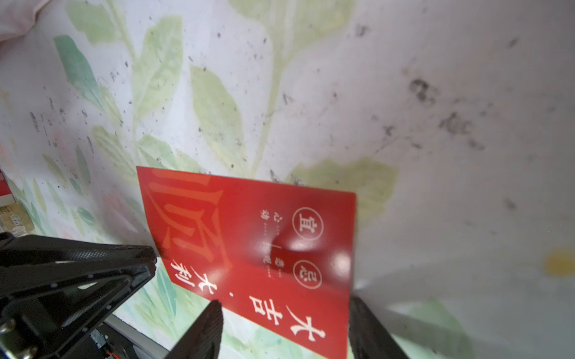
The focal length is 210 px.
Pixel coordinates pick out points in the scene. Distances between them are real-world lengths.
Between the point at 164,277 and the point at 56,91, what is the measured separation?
0.162 meters

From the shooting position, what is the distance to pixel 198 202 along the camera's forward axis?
0.411 feet

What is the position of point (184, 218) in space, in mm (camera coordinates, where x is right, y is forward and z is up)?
(-68, 137, -25)

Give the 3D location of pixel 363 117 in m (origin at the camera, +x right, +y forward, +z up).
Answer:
(0.025, 0.072, 0.019)

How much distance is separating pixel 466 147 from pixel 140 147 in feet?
0.543

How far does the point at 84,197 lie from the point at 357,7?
10.70 inches

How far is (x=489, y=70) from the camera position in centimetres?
5.6

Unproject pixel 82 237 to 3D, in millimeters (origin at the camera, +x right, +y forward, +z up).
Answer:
(-248, 248, -66)

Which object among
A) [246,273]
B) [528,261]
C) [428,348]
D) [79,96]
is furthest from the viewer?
[79,96]

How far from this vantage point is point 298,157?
0.088m

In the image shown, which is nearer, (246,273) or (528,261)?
(528,261)

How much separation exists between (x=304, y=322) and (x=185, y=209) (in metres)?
0.096

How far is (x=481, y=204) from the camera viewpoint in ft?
0.213

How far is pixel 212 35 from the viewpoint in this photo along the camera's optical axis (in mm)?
88

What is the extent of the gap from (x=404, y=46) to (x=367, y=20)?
0.042ft

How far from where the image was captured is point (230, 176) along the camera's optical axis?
0.108 m

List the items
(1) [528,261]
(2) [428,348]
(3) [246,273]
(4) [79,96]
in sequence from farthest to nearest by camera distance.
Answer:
(4) [79,96], (3) [246,273], (2) [428,348], (1) [528,261]

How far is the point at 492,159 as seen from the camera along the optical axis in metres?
0.061

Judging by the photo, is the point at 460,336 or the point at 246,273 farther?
the point at 246,273

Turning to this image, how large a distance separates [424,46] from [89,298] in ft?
0.716

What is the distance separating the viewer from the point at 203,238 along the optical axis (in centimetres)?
13.4

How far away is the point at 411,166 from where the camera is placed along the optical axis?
0.230 ft

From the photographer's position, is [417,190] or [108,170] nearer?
[417,190]
